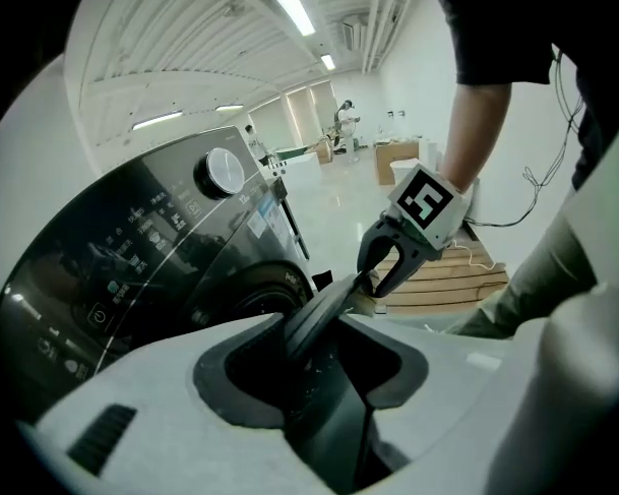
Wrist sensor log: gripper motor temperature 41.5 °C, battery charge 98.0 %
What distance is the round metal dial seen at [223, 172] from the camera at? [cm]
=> 16.2 centimetres
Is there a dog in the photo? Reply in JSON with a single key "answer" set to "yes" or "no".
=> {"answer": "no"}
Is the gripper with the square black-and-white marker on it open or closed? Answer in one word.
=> Closed
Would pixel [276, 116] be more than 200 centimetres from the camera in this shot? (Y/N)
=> Y
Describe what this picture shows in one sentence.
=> A wide-angle view from a gripper shows a dark appliance with a round dial on the left, a person's arm with a marker-tagged black gripper on the right, and a bright white room with people in the background.
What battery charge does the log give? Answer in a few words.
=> 98.0 %
